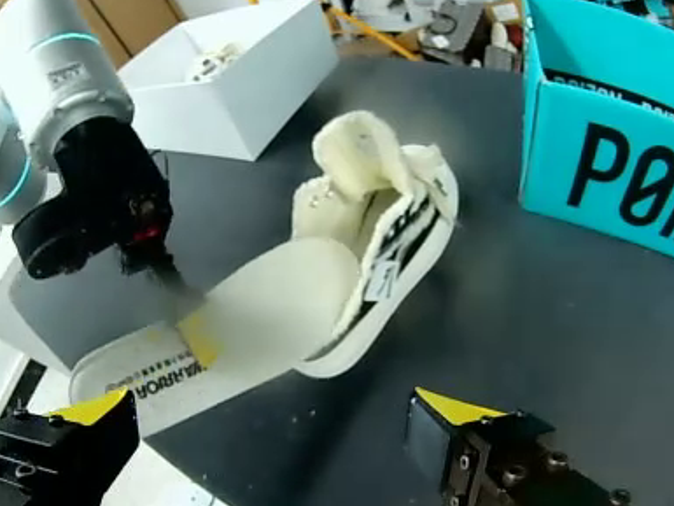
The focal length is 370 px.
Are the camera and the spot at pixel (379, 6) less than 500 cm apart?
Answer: Yes.
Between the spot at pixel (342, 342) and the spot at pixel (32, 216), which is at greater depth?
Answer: The spot at pixel (342, 342).
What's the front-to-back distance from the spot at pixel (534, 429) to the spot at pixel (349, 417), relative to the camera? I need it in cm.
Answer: 21.7 cm.
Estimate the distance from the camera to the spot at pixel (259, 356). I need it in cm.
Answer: 24.5 cm.
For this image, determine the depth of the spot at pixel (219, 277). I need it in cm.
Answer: 40.1 cm.
